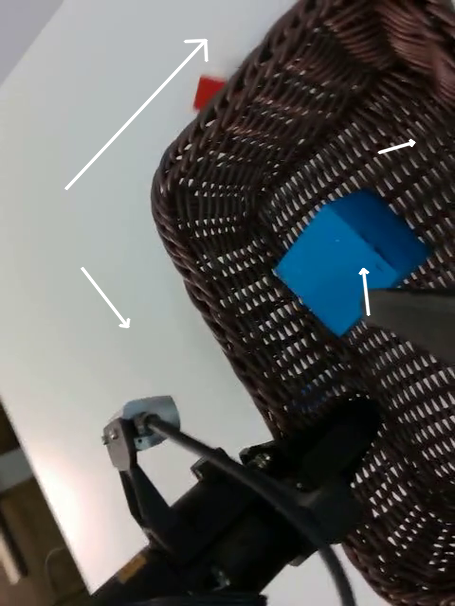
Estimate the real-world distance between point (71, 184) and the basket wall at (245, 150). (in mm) The Euclidean distance from point (71, 184) to the basket wall at (245, 150) measures 286 mm.
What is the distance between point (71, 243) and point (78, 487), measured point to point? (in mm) The actual distance between point (71, 243) and point (78, 487) is close to 276 mm.
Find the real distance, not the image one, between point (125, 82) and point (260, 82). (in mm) Point (125, 82) and point (260, 82) are 269 mm apart.
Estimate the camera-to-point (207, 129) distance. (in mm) From where the picture was taken, point (207, 129) is about 357 mm away.
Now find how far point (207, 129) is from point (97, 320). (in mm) Straight-line distance, point (97, 320) to point (207, 129): 316 mm.
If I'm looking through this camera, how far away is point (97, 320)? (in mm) Point (97, 320) is at a depth of 615 mm.
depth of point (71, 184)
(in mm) Looking through the camera, point (71, 184) is about 608 mm away.
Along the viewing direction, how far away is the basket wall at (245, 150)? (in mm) From the viewpoint of this photo, the basket wall at (245, 150) is 388 mm away.
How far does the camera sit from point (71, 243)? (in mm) The distance between the lens and point (71, 243) is 620 mm.
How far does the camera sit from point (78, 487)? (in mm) The z-distance from the camera to point (78, 487) is 663 mm.
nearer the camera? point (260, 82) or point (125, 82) Point (260, 82) and point (125, 82) differ in depth, and the closer of them is point (260, 82).
